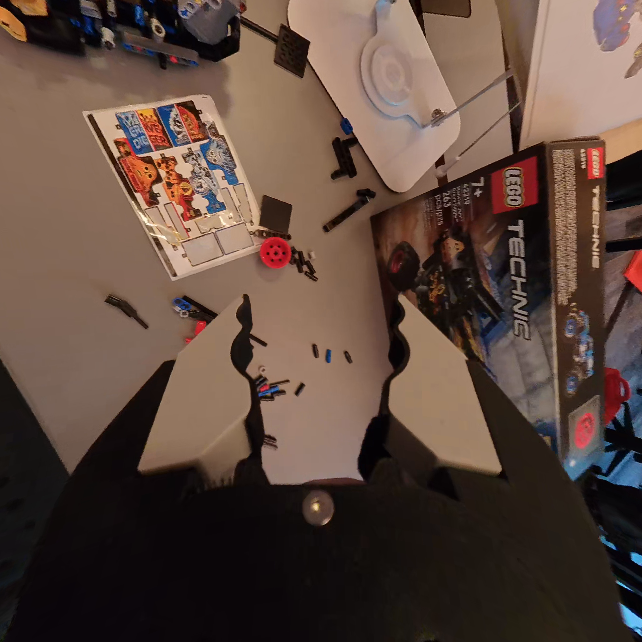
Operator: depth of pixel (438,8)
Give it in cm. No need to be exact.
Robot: 35 cm
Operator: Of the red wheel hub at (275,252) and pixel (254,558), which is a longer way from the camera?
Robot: the red wheel hub at (275,252)
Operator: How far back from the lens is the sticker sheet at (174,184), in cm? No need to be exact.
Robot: 25 cm
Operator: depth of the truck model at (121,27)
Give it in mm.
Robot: 206 mm
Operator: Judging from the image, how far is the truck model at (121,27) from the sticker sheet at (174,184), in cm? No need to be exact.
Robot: 11 cm
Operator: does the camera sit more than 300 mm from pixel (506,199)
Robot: nope
